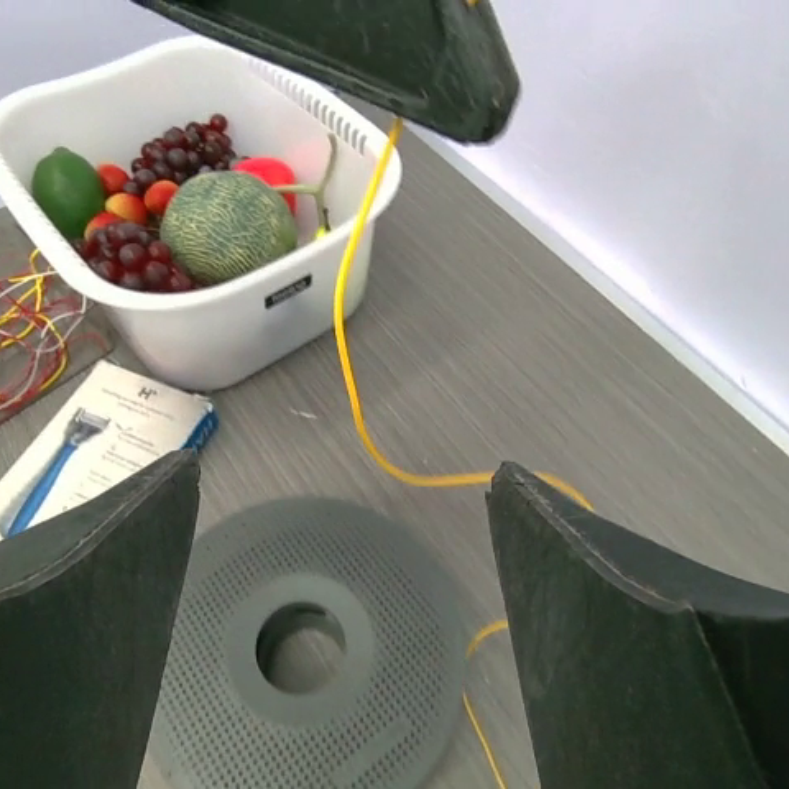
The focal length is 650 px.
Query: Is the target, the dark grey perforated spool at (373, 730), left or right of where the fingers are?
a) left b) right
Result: b
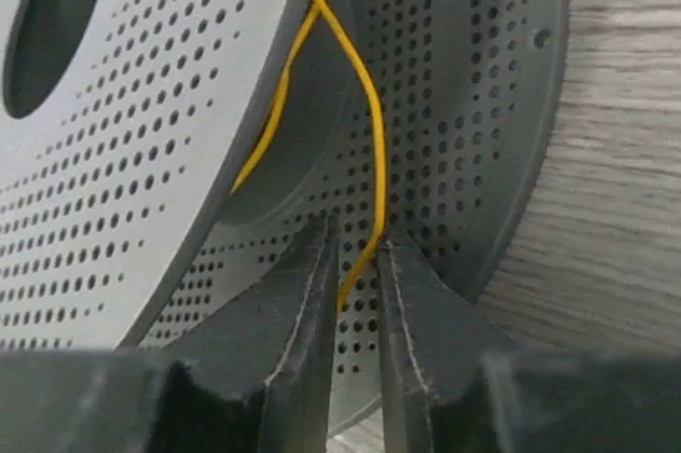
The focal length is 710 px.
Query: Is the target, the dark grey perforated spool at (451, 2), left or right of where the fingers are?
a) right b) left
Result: a
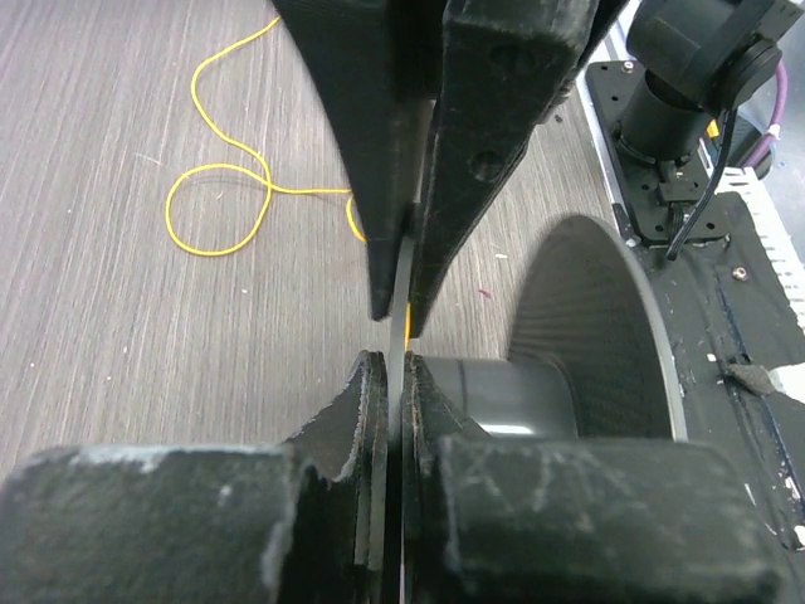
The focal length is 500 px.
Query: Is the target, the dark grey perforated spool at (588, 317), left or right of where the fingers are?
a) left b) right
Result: b
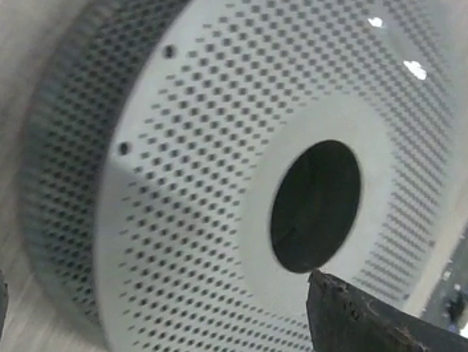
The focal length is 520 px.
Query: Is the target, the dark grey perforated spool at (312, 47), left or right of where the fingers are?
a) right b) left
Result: a
